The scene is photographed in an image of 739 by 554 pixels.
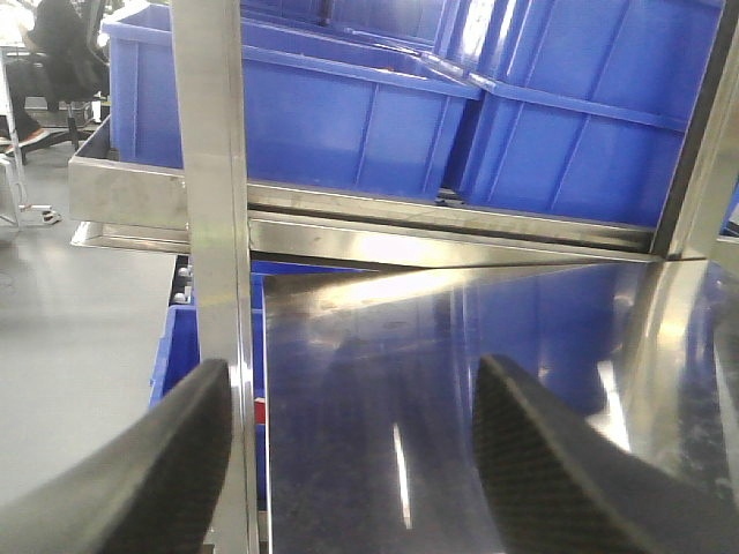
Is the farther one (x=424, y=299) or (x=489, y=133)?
(x=489, y=133)

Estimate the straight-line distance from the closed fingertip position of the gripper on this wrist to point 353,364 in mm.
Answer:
418

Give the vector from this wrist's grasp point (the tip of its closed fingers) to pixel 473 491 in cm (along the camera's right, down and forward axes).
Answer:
(8.2, 13.8, 28.3)

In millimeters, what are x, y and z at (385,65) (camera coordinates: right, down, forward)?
(51, -334, 1021)

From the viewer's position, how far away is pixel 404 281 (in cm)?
68.8

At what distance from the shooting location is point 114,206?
65.4 centimetres

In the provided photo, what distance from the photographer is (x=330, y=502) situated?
389 mm

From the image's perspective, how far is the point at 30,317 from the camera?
6.104 feet

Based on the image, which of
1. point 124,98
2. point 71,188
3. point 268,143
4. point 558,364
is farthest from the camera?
point 268,143

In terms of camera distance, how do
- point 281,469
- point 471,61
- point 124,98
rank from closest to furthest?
point 281,469 < point 124,98 < point 471,61

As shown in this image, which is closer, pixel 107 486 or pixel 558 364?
pixel 107 486

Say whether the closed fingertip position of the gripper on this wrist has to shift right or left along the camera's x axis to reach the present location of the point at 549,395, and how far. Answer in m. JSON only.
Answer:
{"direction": "right", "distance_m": 0.033}

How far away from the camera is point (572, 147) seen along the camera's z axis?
0.796 m

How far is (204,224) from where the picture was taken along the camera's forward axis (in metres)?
0.632

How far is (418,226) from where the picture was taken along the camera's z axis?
2.454ft

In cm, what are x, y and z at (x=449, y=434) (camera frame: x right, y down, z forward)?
(7.4, 14.4, 45.3)

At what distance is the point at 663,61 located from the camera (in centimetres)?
76.1

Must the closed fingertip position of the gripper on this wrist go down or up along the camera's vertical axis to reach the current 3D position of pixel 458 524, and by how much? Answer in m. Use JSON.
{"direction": "down", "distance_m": 0.148}

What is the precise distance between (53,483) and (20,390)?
5.837 ft

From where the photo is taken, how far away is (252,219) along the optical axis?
2.137 feet

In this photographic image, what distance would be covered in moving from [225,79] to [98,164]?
0.597 ft

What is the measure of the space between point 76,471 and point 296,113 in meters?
0.699

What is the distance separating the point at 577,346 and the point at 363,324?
21.7 cm

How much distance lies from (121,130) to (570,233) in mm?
611

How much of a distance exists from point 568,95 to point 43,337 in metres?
1.680

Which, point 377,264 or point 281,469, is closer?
point 281,469

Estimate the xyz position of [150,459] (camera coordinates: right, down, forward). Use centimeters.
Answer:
(-2.8, 2.8, 7.9)
